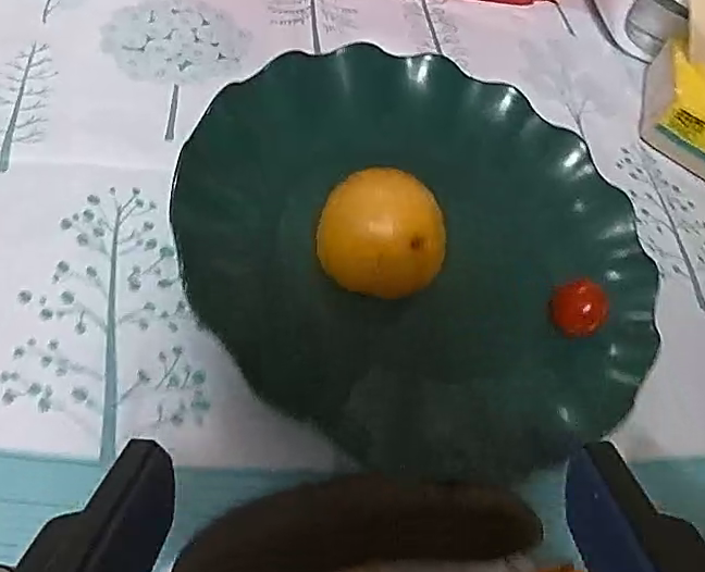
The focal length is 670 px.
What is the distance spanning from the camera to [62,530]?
8.5 centimetres

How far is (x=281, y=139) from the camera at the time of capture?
32.1 centimetres

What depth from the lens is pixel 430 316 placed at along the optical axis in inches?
11.67

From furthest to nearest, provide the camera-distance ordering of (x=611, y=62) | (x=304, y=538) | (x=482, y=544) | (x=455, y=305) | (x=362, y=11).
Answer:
1. (x=611, y=62)
2. (x=362, y=11)
3. (x=455, y=305)
4. (x=482, y=544)
5. (x=304, y=538)

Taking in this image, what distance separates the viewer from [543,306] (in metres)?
0.318

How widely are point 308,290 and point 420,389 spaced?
2.50 inches

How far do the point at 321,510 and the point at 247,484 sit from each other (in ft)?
0.130

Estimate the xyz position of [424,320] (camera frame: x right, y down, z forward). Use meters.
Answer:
(0.032, 0.015, 0.295)

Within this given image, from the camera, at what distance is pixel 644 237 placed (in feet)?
1.237

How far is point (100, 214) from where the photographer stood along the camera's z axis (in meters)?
0.283

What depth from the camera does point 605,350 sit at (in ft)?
0.997

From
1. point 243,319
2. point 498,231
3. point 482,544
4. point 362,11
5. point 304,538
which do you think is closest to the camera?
point 304,538

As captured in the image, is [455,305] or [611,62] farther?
[611,62]

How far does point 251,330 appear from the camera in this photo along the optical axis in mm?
256

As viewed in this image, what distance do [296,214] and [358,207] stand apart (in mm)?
51

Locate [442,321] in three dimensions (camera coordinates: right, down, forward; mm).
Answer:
(40, 16, 297)

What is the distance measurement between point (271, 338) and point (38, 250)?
0.358ft

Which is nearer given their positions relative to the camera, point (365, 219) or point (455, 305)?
point (365, 219)

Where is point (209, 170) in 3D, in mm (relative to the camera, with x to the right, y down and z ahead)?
(-63, -51, 286)

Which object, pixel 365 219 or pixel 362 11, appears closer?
pixel 365 219

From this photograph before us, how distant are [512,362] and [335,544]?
0.416 ft

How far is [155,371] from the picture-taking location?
25.3 cm

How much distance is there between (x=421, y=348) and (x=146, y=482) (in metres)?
0.196
